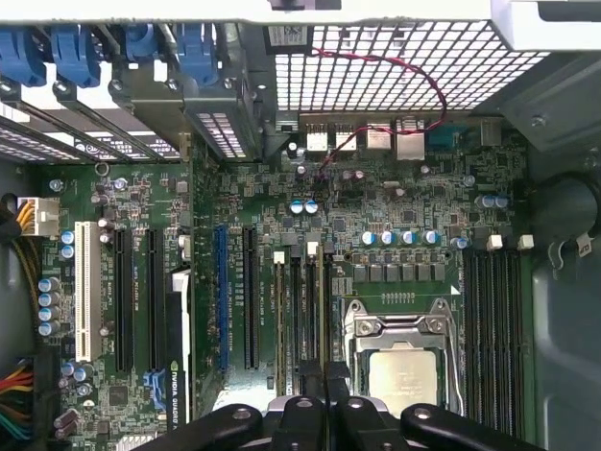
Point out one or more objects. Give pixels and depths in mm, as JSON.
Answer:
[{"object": "processor socket", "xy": [404, 365], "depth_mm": 240}]

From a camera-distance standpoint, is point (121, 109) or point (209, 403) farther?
point (209, 403)

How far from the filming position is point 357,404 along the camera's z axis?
4.27 inches

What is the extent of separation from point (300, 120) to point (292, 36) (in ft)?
0.370

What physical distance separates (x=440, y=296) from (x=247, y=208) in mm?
140

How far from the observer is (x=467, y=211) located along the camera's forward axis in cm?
25.4

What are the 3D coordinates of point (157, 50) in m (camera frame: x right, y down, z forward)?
(-0.051, -0.063, 0.136)

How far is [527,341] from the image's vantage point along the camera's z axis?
250 mm

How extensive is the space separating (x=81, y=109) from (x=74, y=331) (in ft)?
0.513

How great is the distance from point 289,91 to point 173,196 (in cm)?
10.9

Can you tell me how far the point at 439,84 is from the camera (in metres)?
0.182

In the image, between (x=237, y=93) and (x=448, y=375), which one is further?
(x=448, y=375)

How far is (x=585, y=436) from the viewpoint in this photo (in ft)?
0.694

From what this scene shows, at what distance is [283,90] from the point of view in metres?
0.184

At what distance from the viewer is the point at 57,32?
0.123 metres

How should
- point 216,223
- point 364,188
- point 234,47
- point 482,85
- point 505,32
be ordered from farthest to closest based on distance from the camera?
point 364,188, point 216,223, point 482,85, point 234,47, point 505,32

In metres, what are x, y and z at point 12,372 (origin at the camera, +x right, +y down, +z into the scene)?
(-0.163, 0.083, 0.210)

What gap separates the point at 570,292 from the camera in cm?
22.6
